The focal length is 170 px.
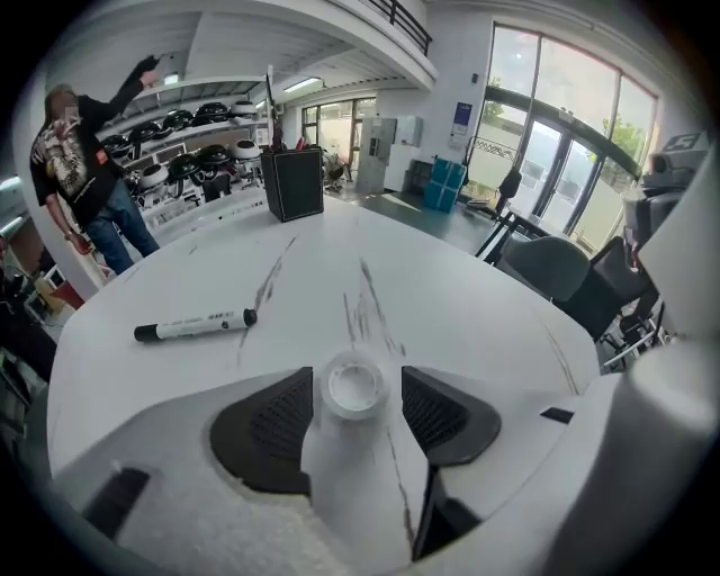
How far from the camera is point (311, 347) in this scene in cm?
13.0

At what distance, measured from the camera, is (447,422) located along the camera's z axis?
0.05m

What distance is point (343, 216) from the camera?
317mm

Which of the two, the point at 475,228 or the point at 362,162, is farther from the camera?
the point at 362,162

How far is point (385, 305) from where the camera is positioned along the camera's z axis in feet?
0.55

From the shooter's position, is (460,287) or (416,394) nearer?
(416,394)

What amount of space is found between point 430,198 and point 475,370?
3.42 meters

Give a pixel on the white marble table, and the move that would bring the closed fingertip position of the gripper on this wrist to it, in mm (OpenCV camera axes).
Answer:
(450,294), offset (100, -44, 75)

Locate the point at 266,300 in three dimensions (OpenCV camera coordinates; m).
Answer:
(-0.093, 0.015, 0.159)

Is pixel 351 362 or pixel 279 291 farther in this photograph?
pixel 279 291

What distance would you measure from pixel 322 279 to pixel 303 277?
2.3 centimetres

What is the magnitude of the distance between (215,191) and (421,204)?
3457 millimetres

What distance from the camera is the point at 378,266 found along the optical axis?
0.696 ft

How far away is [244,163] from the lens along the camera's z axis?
123.2 centimetres

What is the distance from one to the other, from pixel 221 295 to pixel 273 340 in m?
0.09

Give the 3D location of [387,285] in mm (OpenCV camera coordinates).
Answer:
(33, -1, 188)

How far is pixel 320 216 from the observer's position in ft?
1.02

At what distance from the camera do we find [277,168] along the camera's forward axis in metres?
0.22
